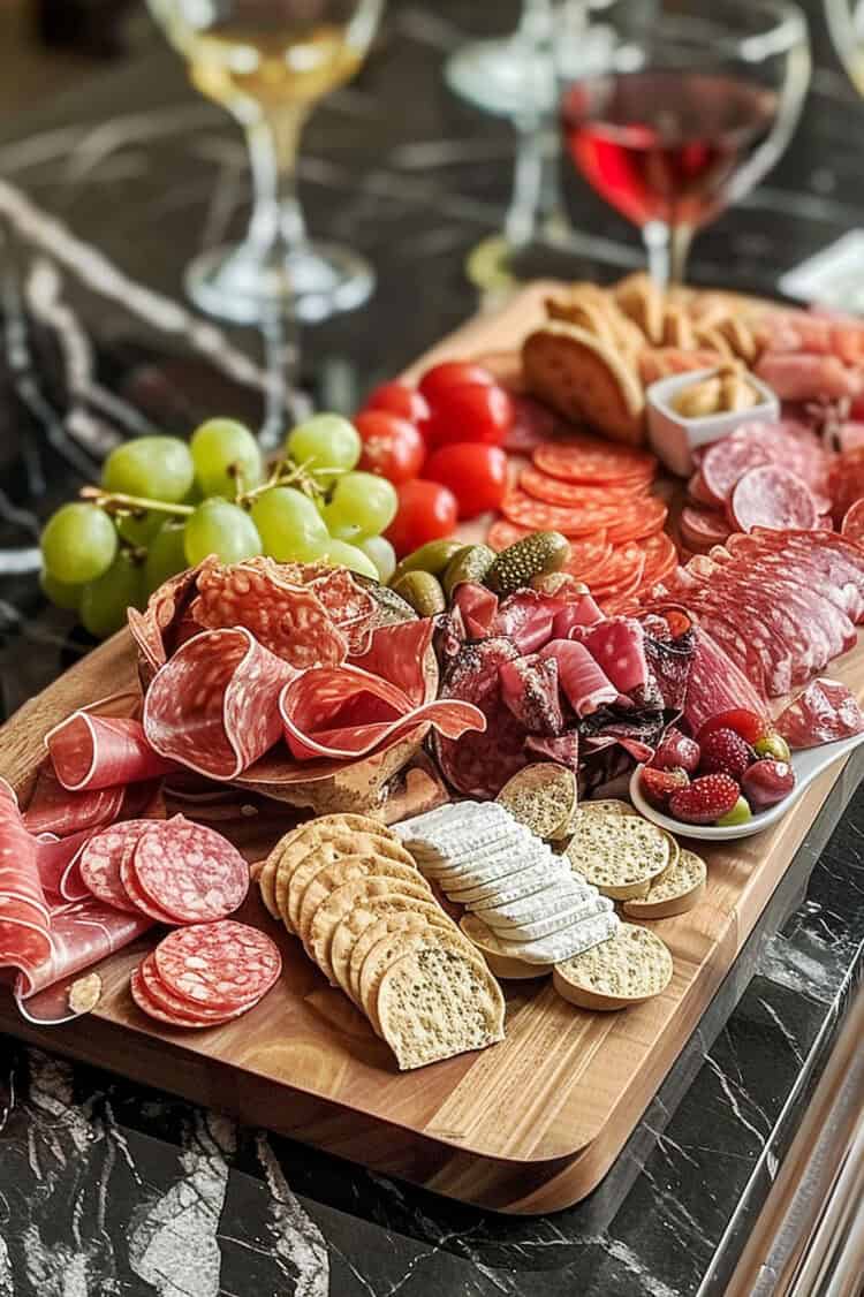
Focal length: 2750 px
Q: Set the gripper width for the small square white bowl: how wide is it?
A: 6.5 cm
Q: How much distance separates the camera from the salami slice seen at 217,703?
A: 112.8 cm
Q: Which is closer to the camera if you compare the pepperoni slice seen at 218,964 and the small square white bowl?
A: The pepperoni slice
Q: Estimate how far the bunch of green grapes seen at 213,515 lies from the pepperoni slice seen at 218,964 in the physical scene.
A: 25.0 cm
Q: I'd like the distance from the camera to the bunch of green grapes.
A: 121.7 cm
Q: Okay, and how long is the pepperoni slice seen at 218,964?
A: 4.8 cm
